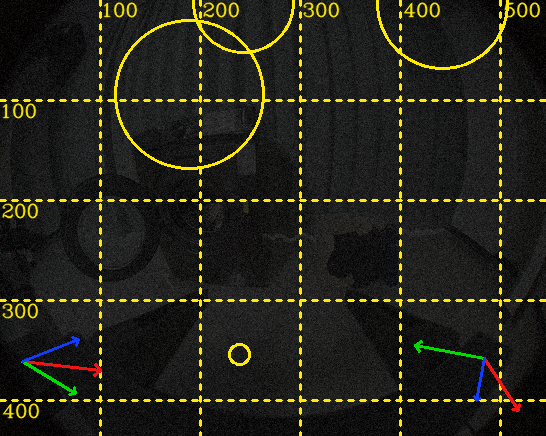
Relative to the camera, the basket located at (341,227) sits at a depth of 828 millimeters.
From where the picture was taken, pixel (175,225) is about 629 millimeters away.
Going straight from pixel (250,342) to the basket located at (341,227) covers 750 millimeters.
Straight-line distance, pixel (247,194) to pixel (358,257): 518 millimeters.
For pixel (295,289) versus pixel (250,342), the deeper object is pixel (295,289).
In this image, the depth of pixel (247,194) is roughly 542 millimeters.
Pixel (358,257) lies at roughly 556 millimeters from the camera.
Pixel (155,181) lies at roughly 543 millimeters from the camera.
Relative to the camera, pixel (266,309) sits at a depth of 644 millimeters.
